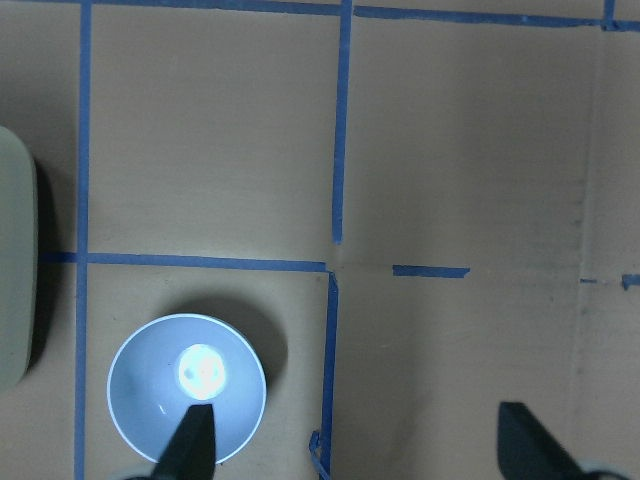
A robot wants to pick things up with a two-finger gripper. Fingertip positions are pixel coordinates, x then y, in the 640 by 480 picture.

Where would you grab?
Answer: [[103, 409], [177, 391]]

